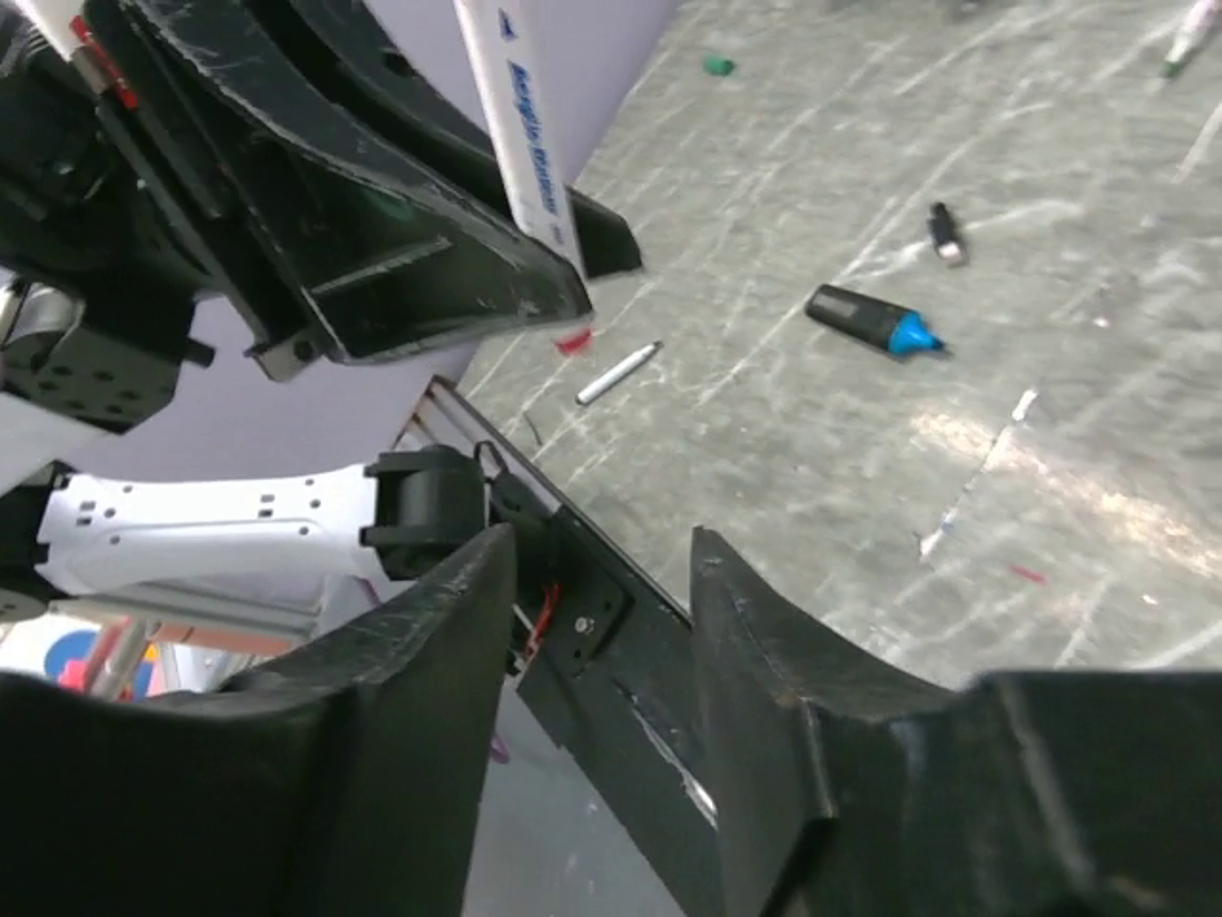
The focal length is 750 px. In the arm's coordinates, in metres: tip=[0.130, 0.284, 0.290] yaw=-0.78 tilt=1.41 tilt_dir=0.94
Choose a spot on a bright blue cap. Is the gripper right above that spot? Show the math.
Bright blue cap: at (909, 335)
Where the gripper would land: (1046, 710)
Gap right in the image ≈ -0.019 m
Gap up in the image ≈ 0.202 m
Image right, in the arm's axes = (cos(yaw), sin(yaw)) = (cos(-0.78), sin(-0.78)) = (0.711, -0.703)
Image up, in the arm's axes = (-sin(yaw), cos(yaw)) = (0.703, 0.711)
Move = gap right × image right + gap up × image up = -0.019 × (0.711, -0.703) + 0.202 × (0.703, 0.711) = (0.128, 0.157) m
New position = tip + move = (0.130, 0.284) + (0.128, 0.157) = (0.258, 0.441) m
Length of the move = √(0.128² + 0.157²) = 0.203 m
Lined up (within 0.02 m)? 0.203 ≥ 0.02, so no
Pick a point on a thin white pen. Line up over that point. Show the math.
Thin white pen: at (638, 358)
Where the gripper would land: (1046, 710)
Gap right in the image ≈ -0.227 m
Gap up in the image ≈ 0.283 m
Image right, in the arm's axes = (cos(yaw), sin(yaw)) = (cos(-0.78), sin(-0.78)) = (0.711, -0.703)
Image up, in the arm's axes = (-sin(yaw), cos(yaw)) = (0.703, 0.711)
Move = gap right × image right + gap up × image up = -0.227 × (0.711, -0.703) + 0.283 × (0.703, 0.711) = (0.038, 0.361) m
New position = tip + move = (0.130, 0.284) + (0.038, 0.361) = (0.168, 0.645) m
Length of the move = √(0.038² + 0.361²) = 0.363 m
Lined up to begin with (within 0.02 m)? 0.363 ≥ 0.02, so no
